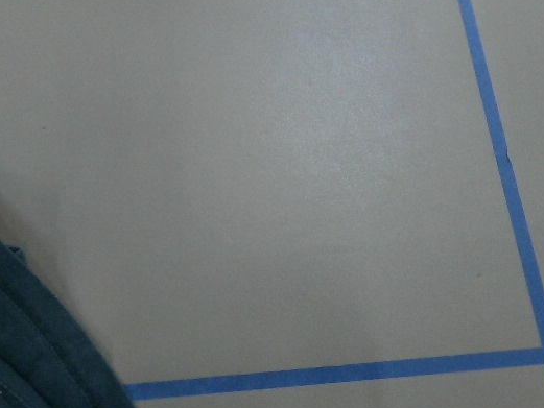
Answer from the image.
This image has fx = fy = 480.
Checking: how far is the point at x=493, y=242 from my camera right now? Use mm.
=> 318 mm.
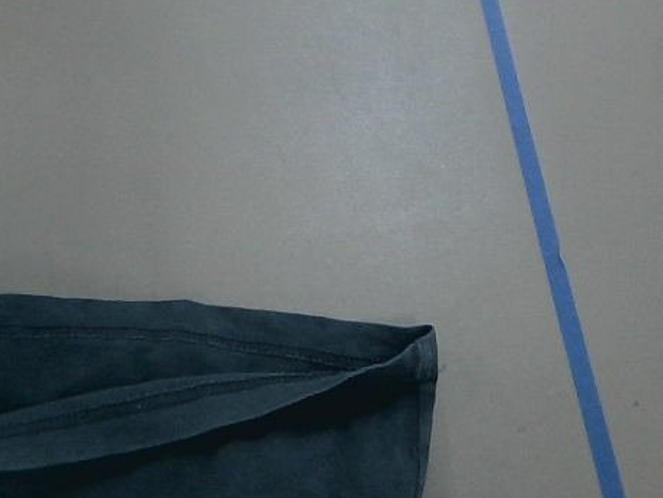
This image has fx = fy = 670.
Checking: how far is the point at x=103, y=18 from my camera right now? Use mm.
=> 379 mm.
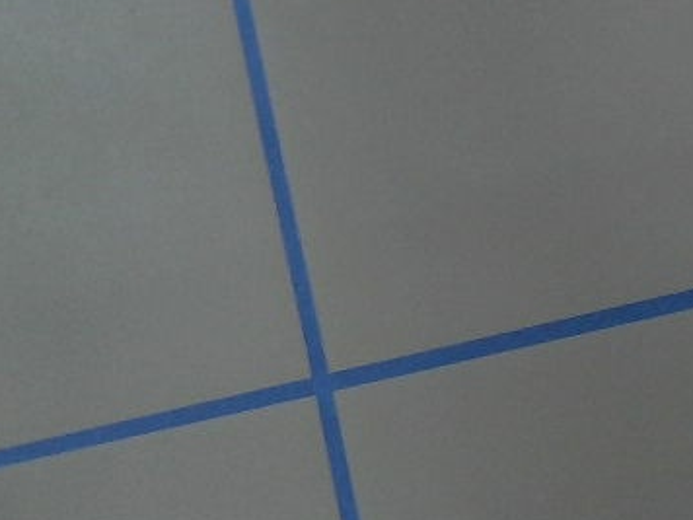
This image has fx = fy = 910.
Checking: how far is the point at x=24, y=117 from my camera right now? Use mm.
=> 566 mm.
